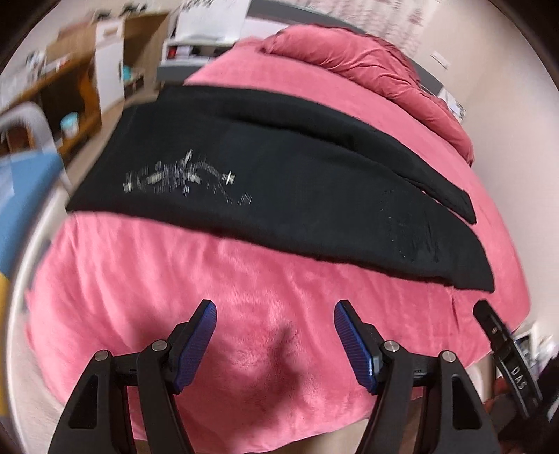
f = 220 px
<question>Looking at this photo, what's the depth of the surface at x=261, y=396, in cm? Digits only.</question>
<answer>14.8</answer>
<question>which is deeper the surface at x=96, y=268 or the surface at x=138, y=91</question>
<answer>surface at x=138, y=91</answer>
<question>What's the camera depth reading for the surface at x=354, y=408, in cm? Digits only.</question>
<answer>15.9</answer>
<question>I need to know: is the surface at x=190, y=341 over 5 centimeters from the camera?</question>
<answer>yes</answer>
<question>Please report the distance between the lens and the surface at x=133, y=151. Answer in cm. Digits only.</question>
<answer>22.5</answer>
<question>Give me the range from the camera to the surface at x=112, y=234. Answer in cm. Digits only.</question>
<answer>17.0</answer>
